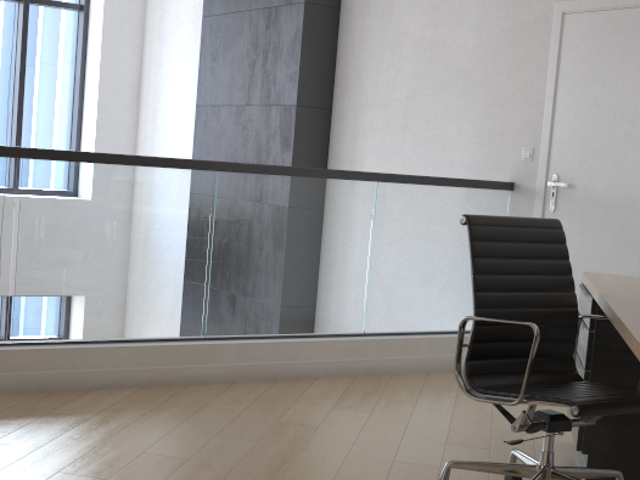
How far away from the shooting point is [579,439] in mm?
4180

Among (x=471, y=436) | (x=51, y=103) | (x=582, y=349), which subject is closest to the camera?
(x=582, y=349)

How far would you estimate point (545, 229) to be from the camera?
154 inches

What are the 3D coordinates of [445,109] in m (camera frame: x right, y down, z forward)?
(0.80, -0.83, 6.97)

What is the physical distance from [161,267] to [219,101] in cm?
369

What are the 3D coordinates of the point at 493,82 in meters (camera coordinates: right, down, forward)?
(1.04, -0.95, 6.64)

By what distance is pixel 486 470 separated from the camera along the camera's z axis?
12.2 feet

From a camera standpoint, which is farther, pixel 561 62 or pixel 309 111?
pixel 309 111

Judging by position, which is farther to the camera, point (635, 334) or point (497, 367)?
point (497, 367)

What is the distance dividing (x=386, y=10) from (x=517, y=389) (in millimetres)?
4409

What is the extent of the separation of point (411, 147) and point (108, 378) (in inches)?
119

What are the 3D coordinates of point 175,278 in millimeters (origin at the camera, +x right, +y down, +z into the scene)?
(-707, 191, 5254)

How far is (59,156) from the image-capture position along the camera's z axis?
4.81 metres

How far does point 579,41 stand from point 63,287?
3.15 meters

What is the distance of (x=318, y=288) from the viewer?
5760mm

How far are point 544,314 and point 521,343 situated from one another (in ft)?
0.45

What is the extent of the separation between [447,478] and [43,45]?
25.8 ft

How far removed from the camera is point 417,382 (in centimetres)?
583

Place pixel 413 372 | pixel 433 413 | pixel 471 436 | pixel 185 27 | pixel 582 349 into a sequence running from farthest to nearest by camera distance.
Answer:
pixel 185 27 → pixel 413 372 → pixel 433 413 → pixel 471 436 → pixel 582 349

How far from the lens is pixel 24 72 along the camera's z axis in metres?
10.2

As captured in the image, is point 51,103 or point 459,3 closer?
point 459,3

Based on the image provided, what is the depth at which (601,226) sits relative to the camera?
5.95 m

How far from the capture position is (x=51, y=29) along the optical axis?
10.5 meters
